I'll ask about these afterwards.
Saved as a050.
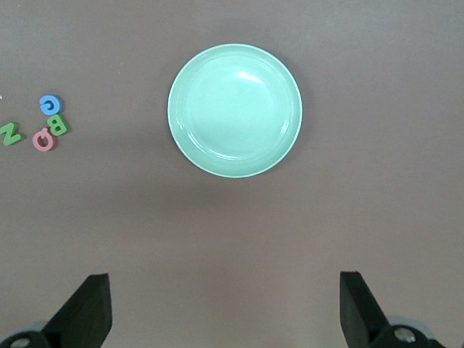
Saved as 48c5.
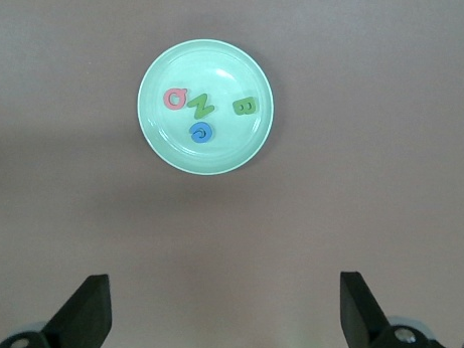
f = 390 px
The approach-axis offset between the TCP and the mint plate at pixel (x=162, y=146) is 0.424 m.
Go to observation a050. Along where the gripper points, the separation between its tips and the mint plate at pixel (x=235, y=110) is 0.439 m.
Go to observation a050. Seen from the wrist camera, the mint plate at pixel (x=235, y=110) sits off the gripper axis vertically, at 0.051 m up.
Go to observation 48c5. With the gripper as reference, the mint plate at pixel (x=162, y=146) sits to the left.
